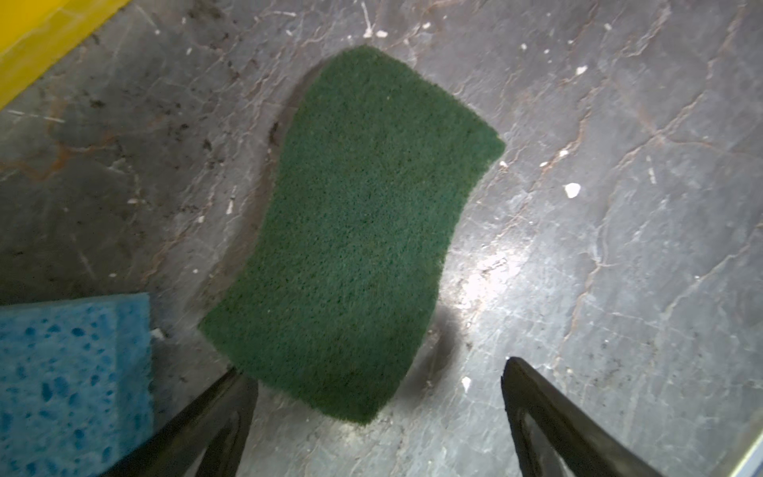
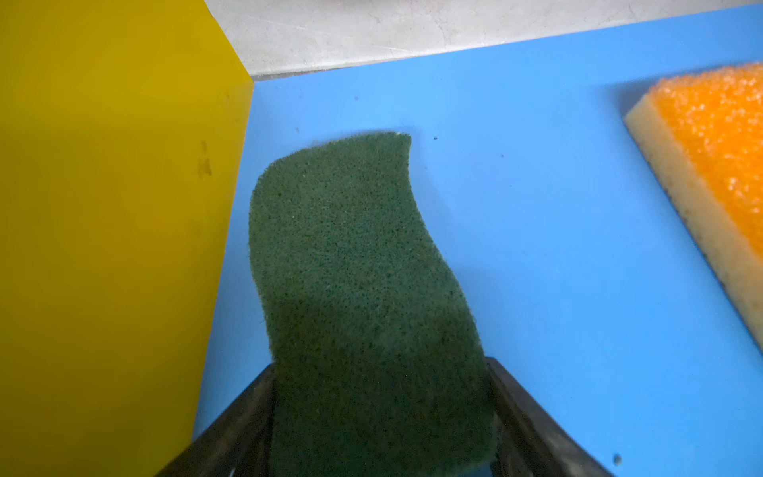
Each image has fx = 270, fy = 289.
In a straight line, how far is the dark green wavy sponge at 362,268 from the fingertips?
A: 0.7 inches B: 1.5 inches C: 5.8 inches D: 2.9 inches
B

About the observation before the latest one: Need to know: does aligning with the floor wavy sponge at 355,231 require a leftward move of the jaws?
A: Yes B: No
A

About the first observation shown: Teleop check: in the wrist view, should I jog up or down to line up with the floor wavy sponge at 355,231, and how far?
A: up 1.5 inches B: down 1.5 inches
A

